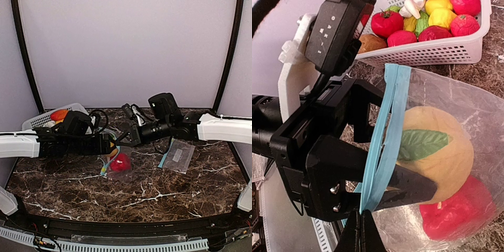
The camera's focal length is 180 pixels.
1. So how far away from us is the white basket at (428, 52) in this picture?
Approximately 0.307 metres.
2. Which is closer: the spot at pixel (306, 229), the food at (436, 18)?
The food at (436, 18).
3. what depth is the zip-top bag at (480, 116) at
Approximately 0.266 metres.
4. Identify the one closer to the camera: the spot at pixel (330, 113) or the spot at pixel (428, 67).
The spot at pixel (330, 113).
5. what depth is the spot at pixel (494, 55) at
Approximately 0.287 metres.
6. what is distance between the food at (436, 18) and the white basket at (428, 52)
Approximately 0.098 metres.
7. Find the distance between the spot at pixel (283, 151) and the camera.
Approximately 0.088 metres.
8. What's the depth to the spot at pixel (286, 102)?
Approximately 0.102 metres.
